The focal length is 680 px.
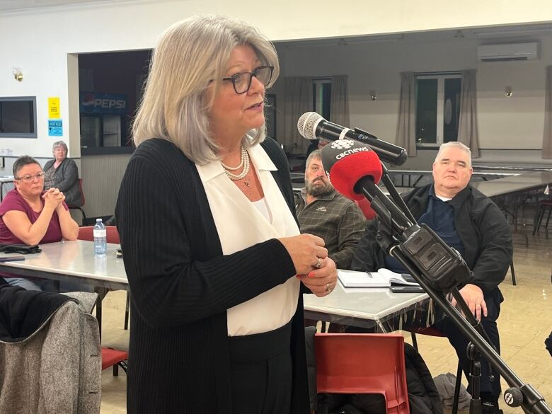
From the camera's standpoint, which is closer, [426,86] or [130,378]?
[130,378]

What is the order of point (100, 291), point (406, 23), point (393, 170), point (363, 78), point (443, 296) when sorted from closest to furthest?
point (443, 296) < point (100, 291) < point (406, 23) < point (393, 170) < point (363, 78)

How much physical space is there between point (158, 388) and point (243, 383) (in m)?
0.16

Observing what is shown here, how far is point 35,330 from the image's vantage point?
7.75 ft

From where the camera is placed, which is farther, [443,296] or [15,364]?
[15,364]

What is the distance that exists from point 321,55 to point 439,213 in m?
11.6

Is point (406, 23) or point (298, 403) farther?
point (406, 23)

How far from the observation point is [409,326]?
112 inches

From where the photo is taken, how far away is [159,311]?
1.23 m

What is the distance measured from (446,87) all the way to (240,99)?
1310 cm

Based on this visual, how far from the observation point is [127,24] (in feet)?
28.8

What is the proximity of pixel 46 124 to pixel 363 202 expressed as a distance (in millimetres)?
9116

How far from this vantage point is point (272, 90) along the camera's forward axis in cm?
1506

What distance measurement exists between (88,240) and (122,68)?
8780 millimetres

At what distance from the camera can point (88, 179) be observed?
10.4m

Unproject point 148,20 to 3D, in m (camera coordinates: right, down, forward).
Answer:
(-1.60, -2.35, 8.56)

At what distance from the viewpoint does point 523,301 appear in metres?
5.89

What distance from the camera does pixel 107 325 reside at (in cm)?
505

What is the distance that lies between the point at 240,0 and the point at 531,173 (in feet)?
16.9

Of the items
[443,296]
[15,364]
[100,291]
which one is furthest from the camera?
[100,291]

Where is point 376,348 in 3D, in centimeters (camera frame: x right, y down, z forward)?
(33, 47, 225)

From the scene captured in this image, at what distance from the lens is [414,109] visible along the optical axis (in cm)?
1396

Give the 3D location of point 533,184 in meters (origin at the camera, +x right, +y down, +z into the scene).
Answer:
(2.92, -0.26, 7.70)
